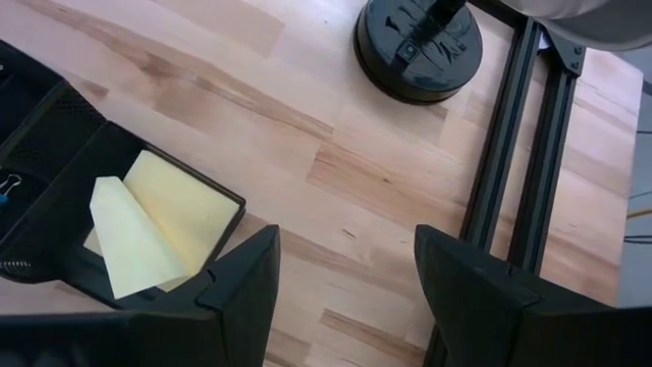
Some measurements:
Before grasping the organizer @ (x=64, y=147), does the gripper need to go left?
yes
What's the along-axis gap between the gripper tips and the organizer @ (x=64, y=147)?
Still 8.6 cm.
